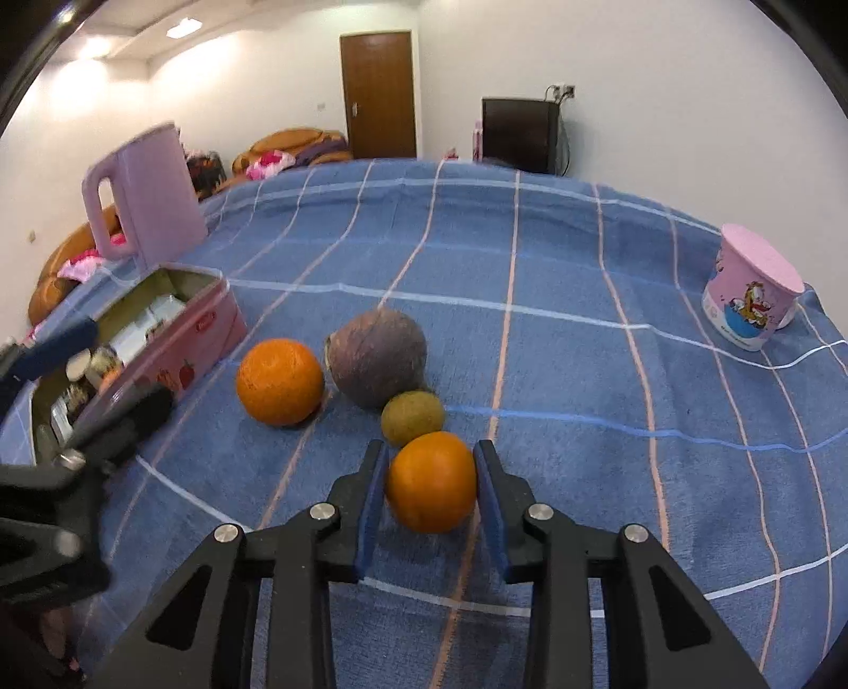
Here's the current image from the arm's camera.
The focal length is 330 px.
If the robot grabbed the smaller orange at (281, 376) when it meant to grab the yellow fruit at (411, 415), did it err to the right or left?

left

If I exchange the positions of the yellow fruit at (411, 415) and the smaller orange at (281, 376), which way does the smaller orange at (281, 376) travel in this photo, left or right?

right

